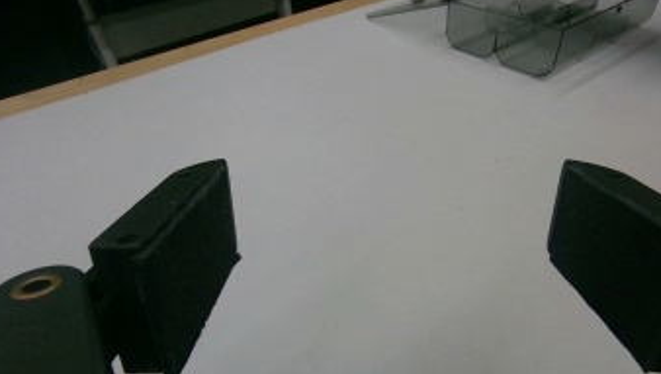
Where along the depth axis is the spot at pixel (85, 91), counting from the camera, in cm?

~44.0 cm.

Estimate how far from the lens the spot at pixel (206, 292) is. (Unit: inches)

~3.6 in.

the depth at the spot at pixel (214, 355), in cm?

~19.2 cm.

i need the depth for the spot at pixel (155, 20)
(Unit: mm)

~1714 mm.

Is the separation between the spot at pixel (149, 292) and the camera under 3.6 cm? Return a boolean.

False

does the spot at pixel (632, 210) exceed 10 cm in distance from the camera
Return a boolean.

False

